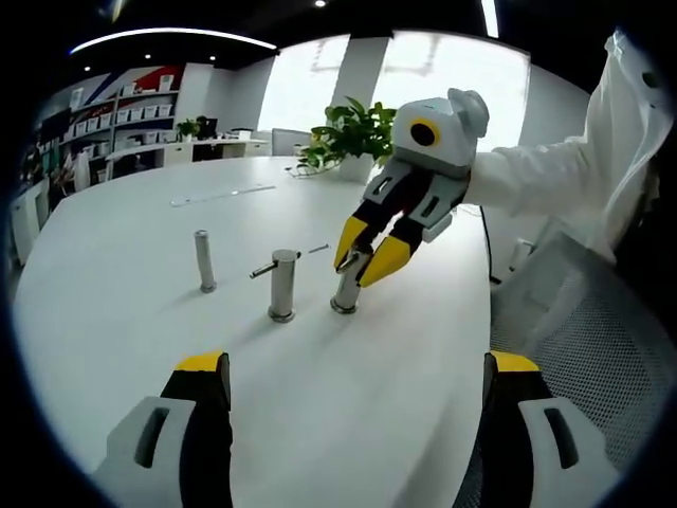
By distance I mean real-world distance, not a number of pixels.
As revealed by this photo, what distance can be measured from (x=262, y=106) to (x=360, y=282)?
4614mm

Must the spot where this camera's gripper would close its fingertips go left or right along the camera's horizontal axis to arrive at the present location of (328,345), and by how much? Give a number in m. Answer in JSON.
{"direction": "left", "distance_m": 0.026}

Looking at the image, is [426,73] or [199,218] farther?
[426,73]

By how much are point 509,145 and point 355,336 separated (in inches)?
100.51

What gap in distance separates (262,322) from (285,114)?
13.141ft

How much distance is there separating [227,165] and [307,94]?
2999mm

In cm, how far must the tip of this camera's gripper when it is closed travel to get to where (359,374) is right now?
5.9

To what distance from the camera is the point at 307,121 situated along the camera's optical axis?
116.04 inches

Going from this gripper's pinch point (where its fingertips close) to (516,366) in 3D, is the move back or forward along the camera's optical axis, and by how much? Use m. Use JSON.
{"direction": "back", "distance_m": 0.040}

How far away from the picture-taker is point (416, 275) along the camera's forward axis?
0.323 m

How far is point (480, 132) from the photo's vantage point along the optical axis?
14.8cm

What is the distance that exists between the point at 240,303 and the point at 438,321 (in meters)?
0.217

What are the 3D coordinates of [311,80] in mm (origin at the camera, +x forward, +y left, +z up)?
(2684, 672, 2809)

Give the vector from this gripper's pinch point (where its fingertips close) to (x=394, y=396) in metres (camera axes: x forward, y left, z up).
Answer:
(0.035, -0.028, -0.050)

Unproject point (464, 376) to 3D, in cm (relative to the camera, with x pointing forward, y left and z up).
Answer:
(17.6, -10.7, -11.3)

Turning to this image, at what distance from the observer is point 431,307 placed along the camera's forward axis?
262 mm

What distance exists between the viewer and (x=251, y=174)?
2.236 ft

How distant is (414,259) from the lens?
36.8 centimetres

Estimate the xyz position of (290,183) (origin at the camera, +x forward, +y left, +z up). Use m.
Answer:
(0.644, 0.196, 0.231)

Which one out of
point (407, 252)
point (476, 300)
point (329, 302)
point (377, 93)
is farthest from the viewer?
point (377, 93)

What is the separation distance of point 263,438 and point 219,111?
5931mm

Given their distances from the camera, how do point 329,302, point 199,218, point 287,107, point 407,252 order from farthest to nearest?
point 287,107 → point 199,218 → point 329,302 → point 407,252

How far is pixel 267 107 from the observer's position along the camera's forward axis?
326.1 centimetres

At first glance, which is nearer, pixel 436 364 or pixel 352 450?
pixel 352 450

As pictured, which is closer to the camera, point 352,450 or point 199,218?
point 352,450

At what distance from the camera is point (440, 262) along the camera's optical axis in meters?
0.384

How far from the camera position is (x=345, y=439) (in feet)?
0.370
